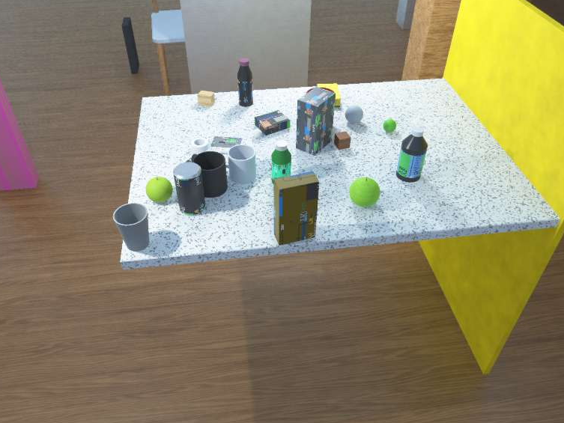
<question>What's the range from the camera to the can seen at <189, 188> in meters? Tell me briefly.</question>
<answer>1.18 m or so.</answer>
<question>How long would a straight line from the bottle seen at <281, 161> to the spot at <124, 314> be in meters? Tell me briefly.</question>
<answer>I'd say 0.99 m.</answer>
<question>What's the straight distance from the spot at <375, 195> over to the block seen at <206, 98> in meters? Tell me briefly.</question>
<answer>It comes to 0.69 m.</answer>
